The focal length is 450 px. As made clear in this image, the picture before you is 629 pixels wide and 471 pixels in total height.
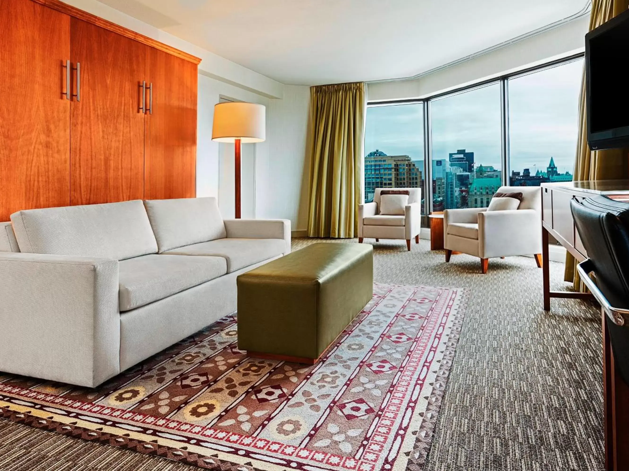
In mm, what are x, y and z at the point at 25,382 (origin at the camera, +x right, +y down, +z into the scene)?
(-1224, 623, 1874)

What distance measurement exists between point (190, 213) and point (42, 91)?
1.26 m

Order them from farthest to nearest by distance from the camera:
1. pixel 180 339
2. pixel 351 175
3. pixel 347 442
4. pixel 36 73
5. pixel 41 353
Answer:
1. pixel 351 175
2. pixel 36 73
3. pixel 180 339
4. pixel 41 353
5. pixel 347 442

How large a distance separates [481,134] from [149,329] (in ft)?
17.2

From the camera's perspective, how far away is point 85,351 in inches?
68.0

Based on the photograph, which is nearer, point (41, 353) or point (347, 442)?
point (347, 442)

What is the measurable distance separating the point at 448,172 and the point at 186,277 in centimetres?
508

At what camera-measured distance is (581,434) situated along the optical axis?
145 cm

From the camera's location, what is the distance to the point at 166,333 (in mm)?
2132

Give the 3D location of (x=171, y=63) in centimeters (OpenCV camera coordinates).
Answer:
(-124, -148, 383)

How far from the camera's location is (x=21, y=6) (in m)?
2.55

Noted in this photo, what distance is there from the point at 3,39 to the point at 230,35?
2586 mm

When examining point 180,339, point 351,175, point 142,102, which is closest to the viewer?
point 180,339

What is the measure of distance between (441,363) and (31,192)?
8.12 feet

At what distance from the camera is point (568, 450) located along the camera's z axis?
1361 mm

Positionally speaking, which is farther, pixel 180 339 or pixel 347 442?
pixel 180 339

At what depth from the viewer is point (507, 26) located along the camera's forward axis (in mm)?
4541

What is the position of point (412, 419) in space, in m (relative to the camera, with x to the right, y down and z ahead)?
(0.34, 0.65, 1.57)

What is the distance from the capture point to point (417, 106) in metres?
6.86

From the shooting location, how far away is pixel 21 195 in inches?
100

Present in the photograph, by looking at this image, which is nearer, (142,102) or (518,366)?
(518,366)

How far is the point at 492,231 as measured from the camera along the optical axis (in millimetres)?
4256

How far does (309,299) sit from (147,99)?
2476mm
